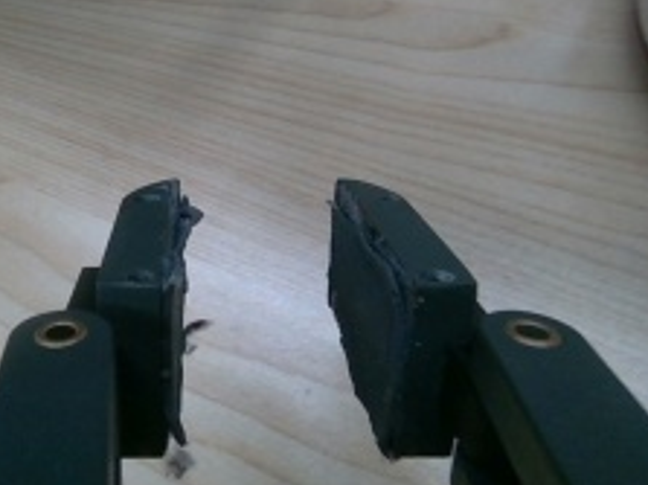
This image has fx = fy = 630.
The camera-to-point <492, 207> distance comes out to 6.4 inches.
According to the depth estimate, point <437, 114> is 6.9 inches from the camera.
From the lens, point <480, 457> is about 3.0 inches away.
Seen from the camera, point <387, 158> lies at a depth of 6.7 inches.
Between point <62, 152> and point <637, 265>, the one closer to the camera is point <637, 265>.
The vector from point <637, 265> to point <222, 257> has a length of 3.7 inches.
